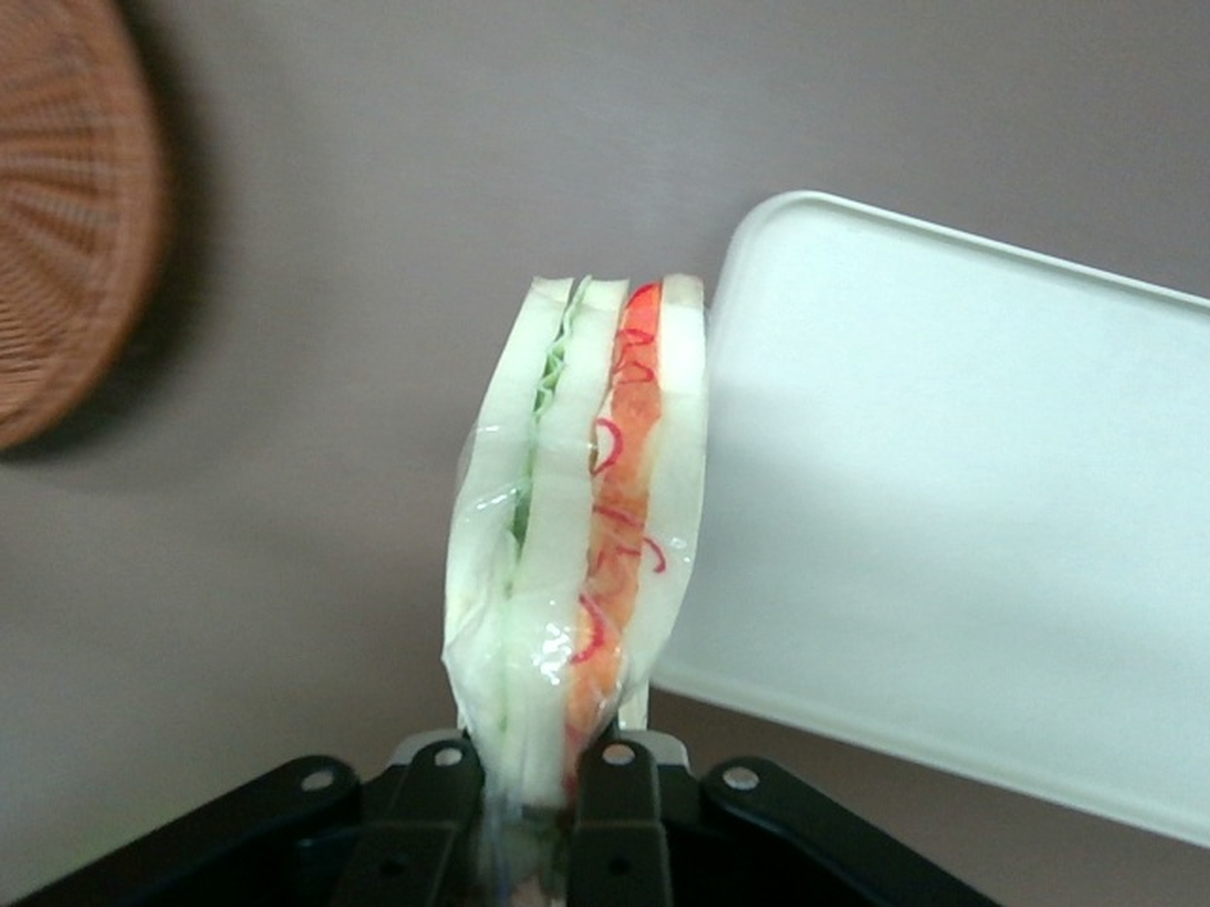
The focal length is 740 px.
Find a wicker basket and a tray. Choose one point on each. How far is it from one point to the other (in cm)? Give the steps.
Wicker basket: pixel (67, 208), depth ≈ 36.8 cm
Tray: pixel (985, 509), depth ≈ 37.1 cm
Difference in the image plane ≈ 48.9 cm
Depth difference = 37.1 - 36.8 = 0.3 cm
Straight-line distance = sqrt(difference in the image plane^2 + depth difference^2) = sqrt(48.9^2 + 0.3^2) = 48.9 cm
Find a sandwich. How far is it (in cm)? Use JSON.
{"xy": [577, 567], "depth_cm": 13.5}
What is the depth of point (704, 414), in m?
0.163
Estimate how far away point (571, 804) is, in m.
0.115
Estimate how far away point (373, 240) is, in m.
0.372
